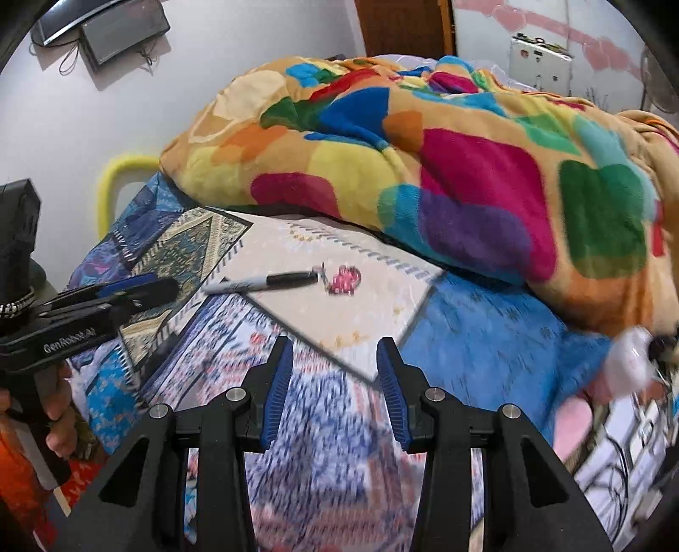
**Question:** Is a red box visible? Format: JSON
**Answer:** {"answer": false}

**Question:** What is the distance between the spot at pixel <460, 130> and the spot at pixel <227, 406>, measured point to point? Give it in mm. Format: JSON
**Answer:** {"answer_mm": 311}

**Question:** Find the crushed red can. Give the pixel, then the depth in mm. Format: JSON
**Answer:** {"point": null, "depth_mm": null}

